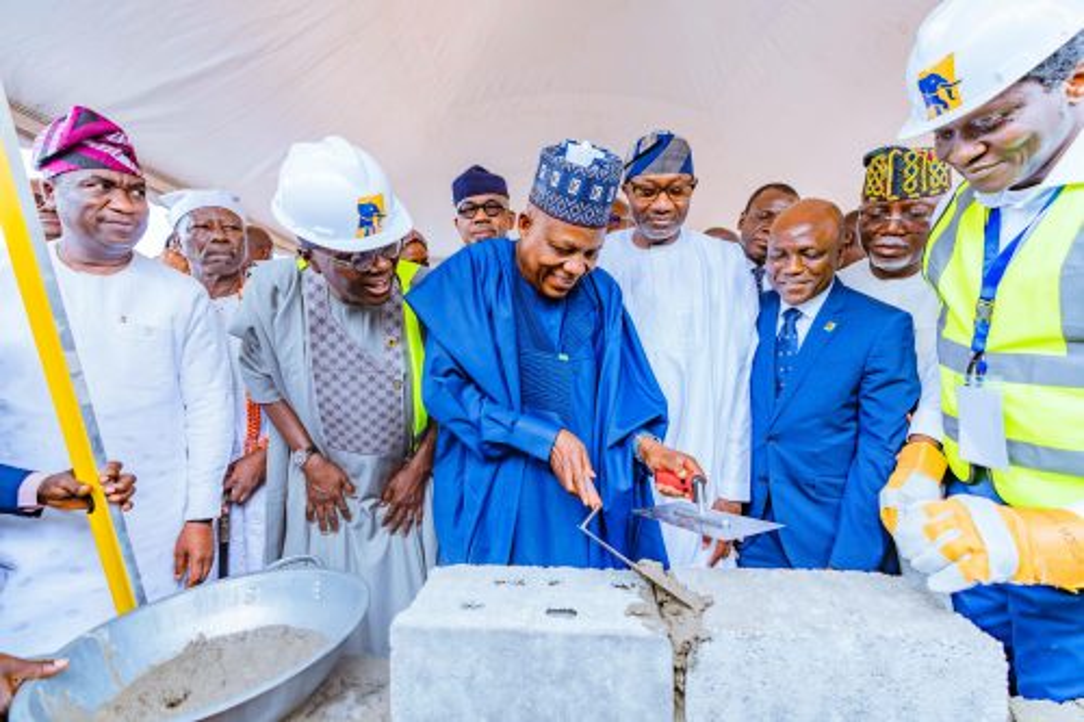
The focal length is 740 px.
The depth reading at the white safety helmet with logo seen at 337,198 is 1.6 m.
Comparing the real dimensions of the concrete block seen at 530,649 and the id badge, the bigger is the concrete block.
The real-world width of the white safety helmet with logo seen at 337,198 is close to 0.2 m.
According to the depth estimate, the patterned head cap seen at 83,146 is 1.5 m from the camera.
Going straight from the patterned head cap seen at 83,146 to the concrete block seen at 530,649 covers 1.3 m.
